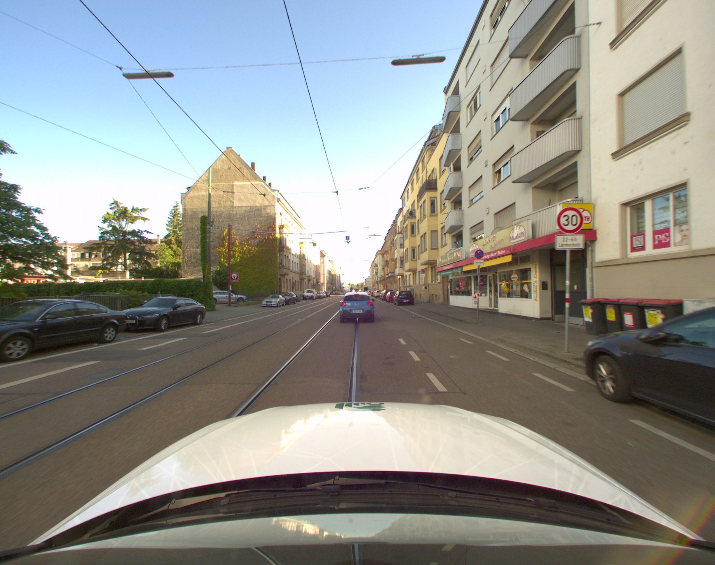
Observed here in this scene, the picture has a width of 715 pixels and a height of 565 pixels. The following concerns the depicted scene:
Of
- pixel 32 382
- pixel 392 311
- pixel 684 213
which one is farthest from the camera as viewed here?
pixel 392 311

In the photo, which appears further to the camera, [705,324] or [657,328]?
[657,328]

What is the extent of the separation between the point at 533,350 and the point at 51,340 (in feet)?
41.3

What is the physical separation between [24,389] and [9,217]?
12.2 metres

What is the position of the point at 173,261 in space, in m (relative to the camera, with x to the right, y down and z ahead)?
(-44.05, -4.96, 71.38)

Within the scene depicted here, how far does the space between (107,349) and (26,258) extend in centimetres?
681

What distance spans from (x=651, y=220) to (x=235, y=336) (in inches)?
521

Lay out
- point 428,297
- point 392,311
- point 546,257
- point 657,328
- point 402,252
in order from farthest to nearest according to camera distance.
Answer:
point 402,252
point 428,297
point 392,311
point 546,257
point 657,328

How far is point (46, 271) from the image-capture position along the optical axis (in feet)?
39.1

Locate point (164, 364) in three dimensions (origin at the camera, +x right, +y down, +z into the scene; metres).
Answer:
(-4.38, 1.83, 6.74)

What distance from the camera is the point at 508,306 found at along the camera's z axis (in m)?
15.3

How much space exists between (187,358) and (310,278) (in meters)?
66.0

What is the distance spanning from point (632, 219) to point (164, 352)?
13.8 metres

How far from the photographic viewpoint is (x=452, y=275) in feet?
79.5

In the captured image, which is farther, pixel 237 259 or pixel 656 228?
pixel 237 259

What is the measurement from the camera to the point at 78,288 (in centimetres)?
2350

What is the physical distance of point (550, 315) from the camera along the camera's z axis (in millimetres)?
12603

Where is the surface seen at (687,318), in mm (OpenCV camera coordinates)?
(3625, 389, 3319)

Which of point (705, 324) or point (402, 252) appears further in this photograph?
point (402, 252)

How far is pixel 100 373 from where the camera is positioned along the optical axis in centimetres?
593

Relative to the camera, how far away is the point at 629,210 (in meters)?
8.73

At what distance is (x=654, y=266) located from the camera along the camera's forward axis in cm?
770

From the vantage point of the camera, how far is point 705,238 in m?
6.63
